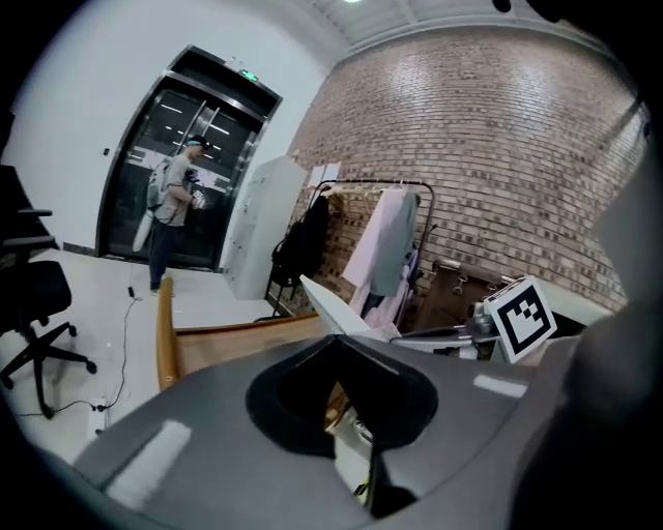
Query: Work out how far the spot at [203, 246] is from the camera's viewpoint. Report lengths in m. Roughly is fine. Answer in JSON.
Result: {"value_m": 2.1}
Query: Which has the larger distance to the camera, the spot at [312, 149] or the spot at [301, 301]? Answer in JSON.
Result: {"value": "spot at [312, 149]"}
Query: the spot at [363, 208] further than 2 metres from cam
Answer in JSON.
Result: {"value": false}
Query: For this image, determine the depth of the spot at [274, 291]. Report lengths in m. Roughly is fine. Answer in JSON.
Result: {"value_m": 2.0}
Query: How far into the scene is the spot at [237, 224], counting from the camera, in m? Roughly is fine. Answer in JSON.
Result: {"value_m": 2.0}
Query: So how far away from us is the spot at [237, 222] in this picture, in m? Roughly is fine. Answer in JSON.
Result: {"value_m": 2.1}
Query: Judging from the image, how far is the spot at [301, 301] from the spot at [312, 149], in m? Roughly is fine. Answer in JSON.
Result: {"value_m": 2.0}
